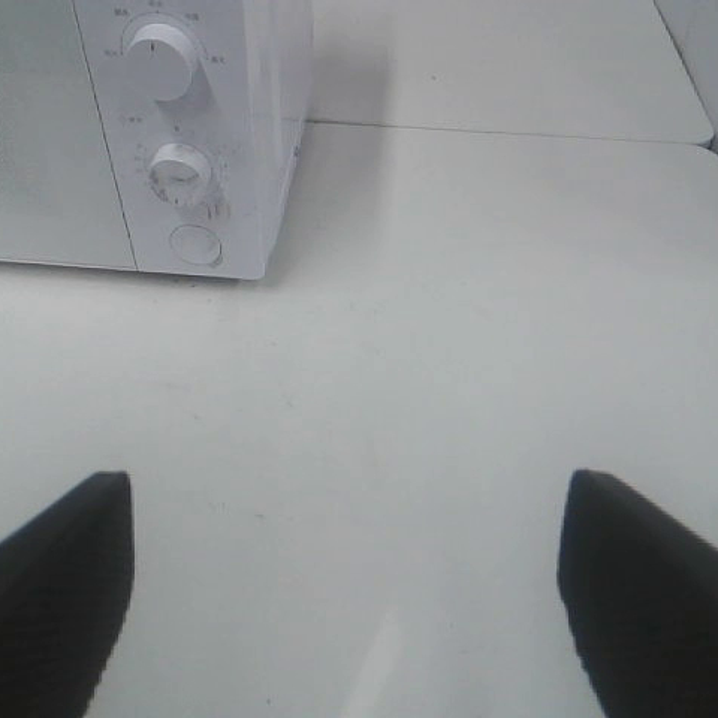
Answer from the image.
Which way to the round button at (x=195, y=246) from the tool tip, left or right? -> left
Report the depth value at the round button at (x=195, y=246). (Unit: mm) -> 520 mm
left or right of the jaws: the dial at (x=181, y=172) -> left
